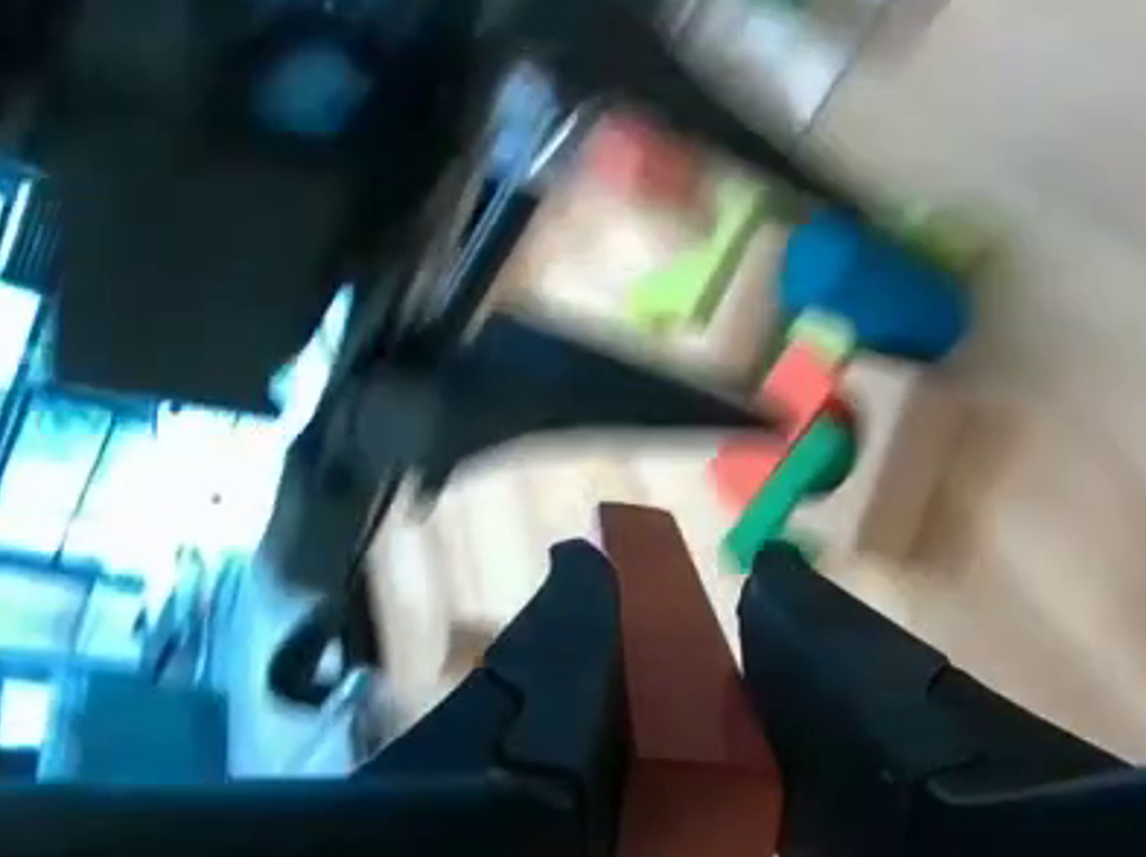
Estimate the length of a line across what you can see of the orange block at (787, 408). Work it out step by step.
True size ≈ 6.2 cm
Endpoints: (714, 481), (834, 362)
Size in pixels = √((834 - 714)² + (481 - 362)²) = 169 px
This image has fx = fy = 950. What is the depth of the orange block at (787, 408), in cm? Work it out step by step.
Distance = focal length × true size / size in pixels = 950 × 6.2 / 169 = 34.9 cm
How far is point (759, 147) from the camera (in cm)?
16.6
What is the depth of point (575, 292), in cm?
53.7
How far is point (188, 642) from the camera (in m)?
3.716
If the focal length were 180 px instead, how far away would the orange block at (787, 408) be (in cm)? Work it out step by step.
Distance = focal length × true size / size in pixels = 180 × 6.2 / 169 = 6.6 cm
